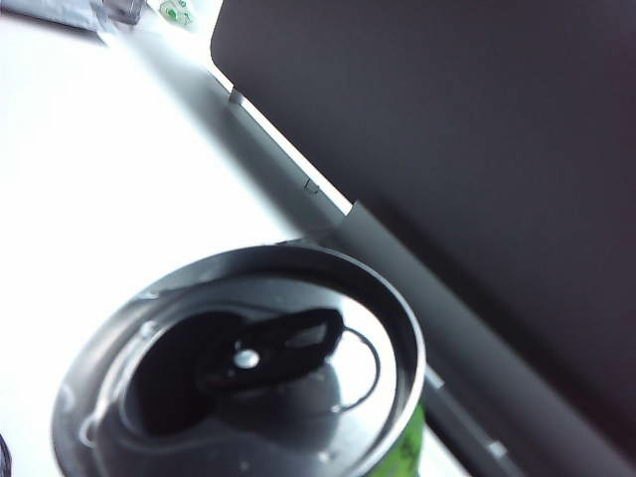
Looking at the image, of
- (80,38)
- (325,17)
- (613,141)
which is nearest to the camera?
(613,141)

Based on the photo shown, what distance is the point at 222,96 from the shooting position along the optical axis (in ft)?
2.325

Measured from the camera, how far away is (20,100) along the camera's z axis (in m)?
0.469

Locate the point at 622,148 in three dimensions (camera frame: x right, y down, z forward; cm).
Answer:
(23.3, -6.9, 35.3)

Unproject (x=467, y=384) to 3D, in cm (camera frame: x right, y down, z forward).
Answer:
(13.5, 13.8, 42.6)

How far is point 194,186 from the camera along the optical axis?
49.1 centimetres

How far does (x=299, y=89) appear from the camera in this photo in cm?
59.7

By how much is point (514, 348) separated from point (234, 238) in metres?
0.284

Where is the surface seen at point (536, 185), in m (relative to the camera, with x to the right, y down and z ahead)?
(0.188, -0.046, 0.402)

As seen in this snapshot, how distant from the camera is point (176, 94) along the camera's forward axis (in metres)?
0.644

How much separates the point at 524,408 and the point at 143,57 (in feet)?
2.245

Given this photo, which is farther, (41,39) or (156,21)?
(156,21)

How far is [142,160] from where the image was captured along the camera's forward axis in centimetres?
48.6

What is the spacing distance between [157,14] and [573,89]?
30.66 inches

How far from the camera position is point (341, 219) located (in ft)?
1.882

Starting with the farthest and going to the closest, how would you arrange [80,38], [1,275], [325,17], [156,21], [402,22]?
[156,21] > [80,38] > [325,17] > [402,22] > [1,275]

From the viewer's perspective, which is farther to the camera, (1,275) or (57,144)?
(57,144)

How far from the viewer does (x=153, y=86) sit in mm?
628

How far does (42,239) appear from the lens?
0.348m

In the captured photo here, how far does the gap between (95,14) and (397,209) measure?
20.45 inches

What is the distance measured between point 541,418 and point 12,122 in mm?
557

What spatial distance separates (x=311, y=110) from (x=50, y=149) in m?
0.300
